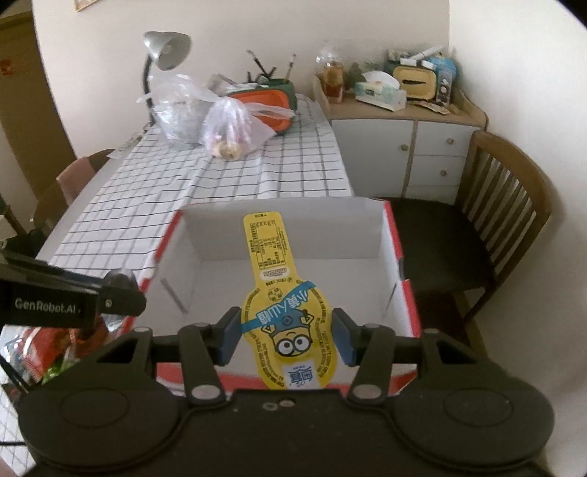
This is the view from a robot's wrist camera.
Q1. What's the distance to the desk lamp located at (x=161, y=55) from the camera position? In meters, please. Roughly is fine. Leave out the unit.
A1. 0.59

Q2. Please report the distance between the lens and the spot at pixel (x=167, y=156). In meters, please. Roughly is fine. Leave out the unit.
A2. 0.72

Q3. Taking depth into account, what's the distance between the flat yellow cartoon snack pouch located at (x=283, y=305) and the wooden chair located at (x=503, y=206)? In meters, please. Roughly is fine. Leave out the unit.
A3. 0.91

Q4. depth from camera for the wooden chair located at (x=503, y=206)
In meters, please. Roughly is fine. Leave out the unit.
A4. 0.69

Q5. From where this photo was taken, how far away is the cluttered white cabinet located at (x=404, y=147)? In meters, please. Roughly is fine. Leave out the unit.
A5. 0.81

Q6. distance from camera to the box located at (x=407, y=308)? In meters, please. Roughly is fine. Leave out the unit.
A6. 0.22

